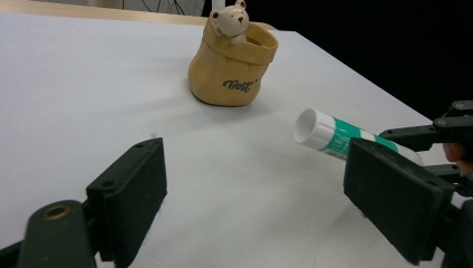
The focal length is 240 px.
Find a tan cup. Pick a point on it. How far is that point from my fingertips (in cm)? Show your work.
Where the fingertips would meet: pixel (256, 150), depth ~ 11.4 cm
Tan cup: pixel (229, 66), depth ~ 23.7 cm
Ahead = object depth - fingertip depth = 23.7 - 11.4 = 12.3 cm
Right of the fingertips ~ -1.7 cm
Down from the fingertips ~ -7.4 cm
Distance = sqrt(ahead**2 + right**2 + down**2) = sqrt(12.3**2 + (-1.7)**2 + (-7.4)**2) = 14.5 cm
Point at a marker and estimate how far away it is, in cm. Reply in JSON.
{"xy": [324, 133], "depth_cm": 15.2}
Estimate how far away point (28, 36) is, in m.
0.26
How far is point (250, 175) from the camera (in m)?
0.21
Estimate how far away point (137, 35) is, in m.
0.34
